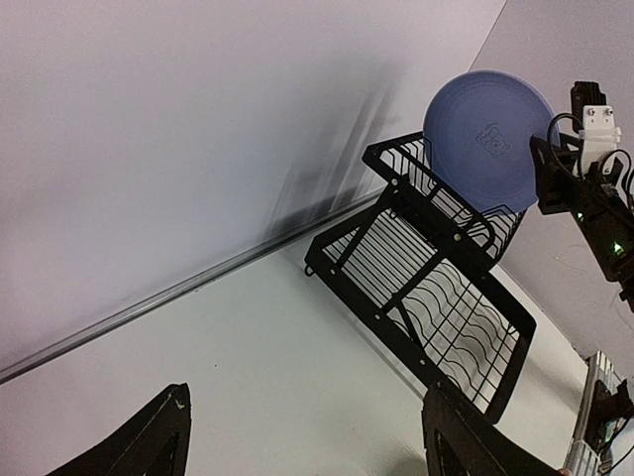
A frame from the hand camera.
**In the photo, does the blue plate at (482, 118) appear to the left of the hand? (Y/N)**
N.

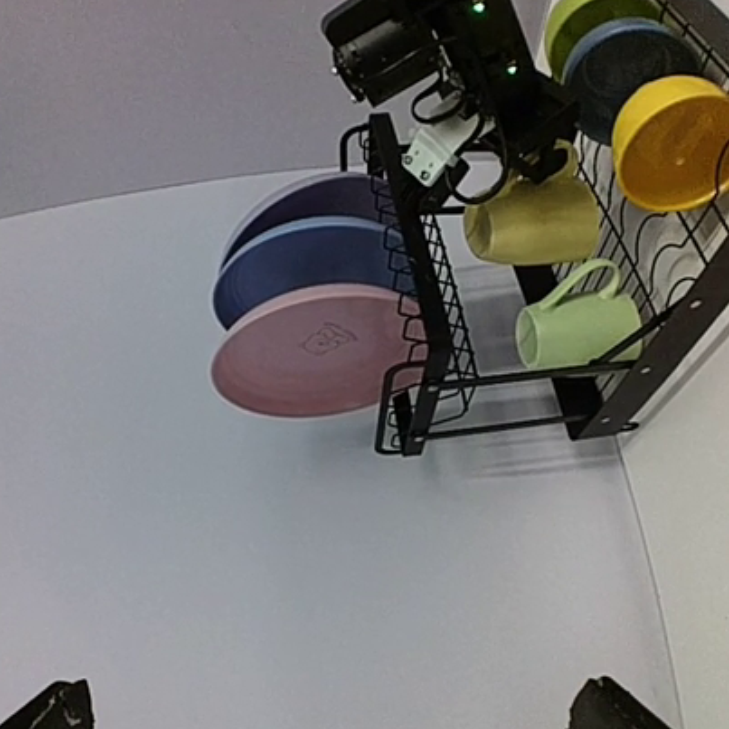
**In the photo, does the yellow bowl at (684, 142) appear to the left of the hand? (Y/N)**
N.

